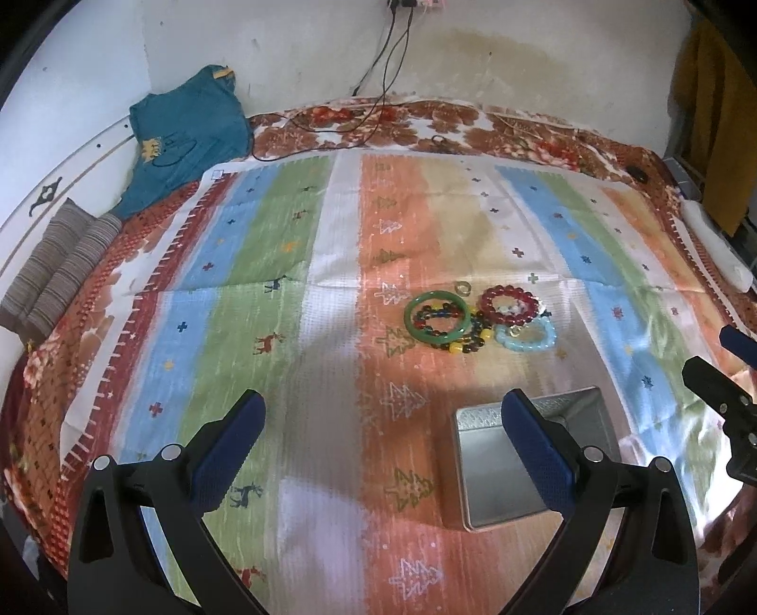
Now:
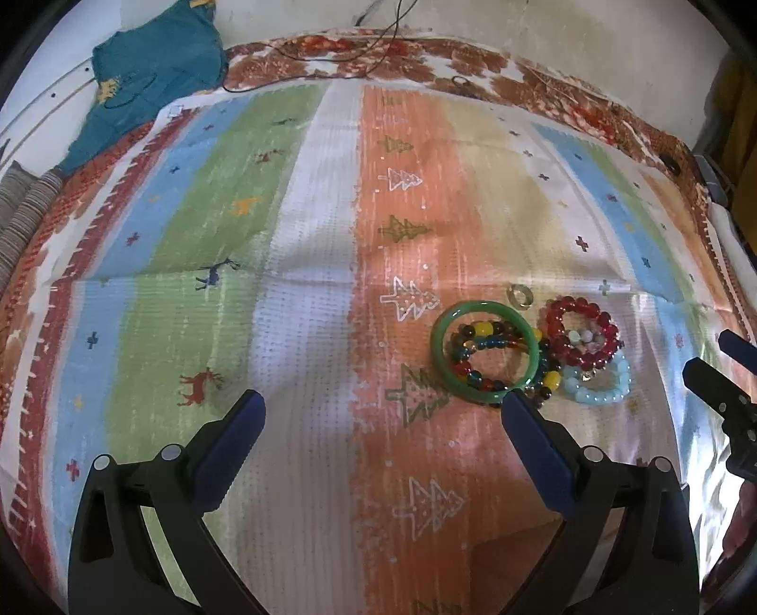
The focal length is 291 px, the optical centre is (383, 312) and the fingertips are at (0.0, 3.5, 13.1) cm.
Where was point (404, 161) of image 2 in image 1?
[390, 213]
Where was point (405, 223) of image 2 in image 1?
[390, 252]
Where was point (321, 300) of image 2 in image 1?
[340, 296]
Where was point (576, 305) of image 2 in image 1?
[505, 290]
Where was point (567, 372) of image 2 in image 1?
[497, 329]
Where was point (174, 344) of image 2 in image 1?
[250, 322]
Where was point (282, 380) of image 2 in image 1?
[318, 335]
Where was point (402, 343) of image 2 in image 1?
[386, 316]
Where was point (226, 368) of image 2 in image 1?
[286, 331]
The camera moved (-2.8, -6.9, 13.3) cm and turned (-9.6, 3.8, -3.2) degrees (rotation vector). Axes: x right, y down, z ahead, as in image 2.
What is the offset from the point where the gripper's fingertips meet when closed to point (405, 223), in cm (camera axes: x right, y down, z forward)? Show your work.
Match in image 1: (390, 252)
Lens distortion: small
Without the rotation = (390, 252) rotated by (9.6, -3.8, 3.2) degrees = (375, 199)
Parallax in x = 375 - 405 = -30 px
Pixels from centre = 375 - 383 = -8 px
Depth = (focal length × move right - pixels from centre × move ahead) / parallax = (291 × (-2.8) - (-8) × 13.3) / (-30) = (-814.8 - (-106.4)) / (-30) = -708.4 / (-30) = 23.6 cm
Right of the camera ≈ 1.8 cm
Down from the camera ≈ -7.4 cm
Offset = (right, down, depth) - fingertips = (1.8, -7.4, 23.6) - (0.0, 3.5, 13.1) = (1.8, -10.9, 10.5) cm
If I closed now, would that point be between the fingertips? no
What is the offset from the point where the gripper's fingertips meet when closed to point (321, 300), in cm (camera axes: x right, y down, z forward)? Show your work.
Match in image 1: (340, 296)
Lens distortion: small
Without the rotation = (340, 296) rotated by (9.6, -3.8, 3.2) degrees = (321, 243)
Parallax in y = 243 - 300 = -57 px
Pixels from centre = 243 - 312 = -69 px
Depth = (focal length × move down - pixels from centre × move ahead) / parallax = (291 × (-6.9) - (-69) × 13.3) / (-57) = (-2007.9 - (-917.7)) / (-57) = -1090.2 / (-57) = 19.1 cm
Right of the camera = (x - centre x) × depth / focal length = (321 - 383) × 19.1 / 291 = -4.1 cm
Down from the camera = (y - centre y) × depth / focal length = (300 - 312) × 19.1 / 291 = -0.8 cm
Offset = (right, down, depth) - fingertips = (-4.1, -0.8, 19.1) - (0.0, 3.5, 13.1) = (-4.1, -4.3, 6.0) cm
If I closed now, would that point be between the fingertips? no
